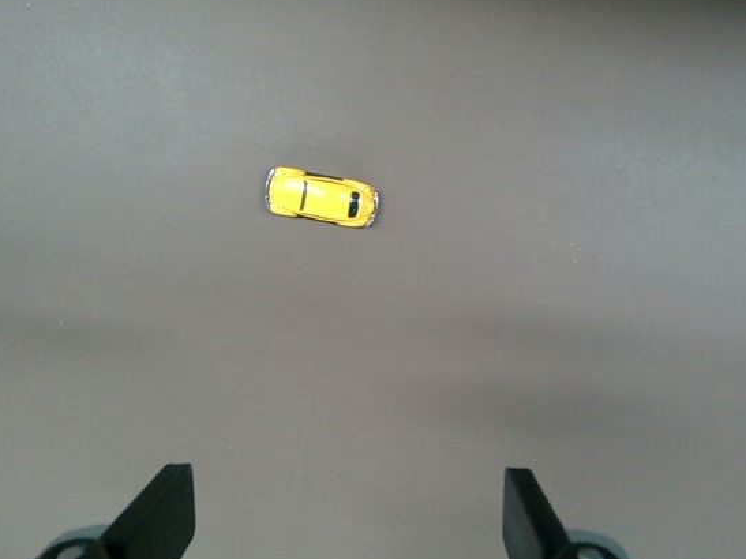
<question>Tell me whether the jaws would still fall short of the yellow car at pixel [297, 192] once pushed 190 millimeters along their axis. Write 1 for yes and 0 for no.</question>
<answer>1</answer>
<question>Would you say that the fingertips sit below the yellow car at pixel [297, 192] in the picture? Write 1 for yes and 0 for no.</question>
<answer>1</answer>
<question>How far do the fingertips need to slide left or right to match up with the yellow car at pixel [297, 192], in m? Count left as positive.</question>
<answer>0.073</answer>
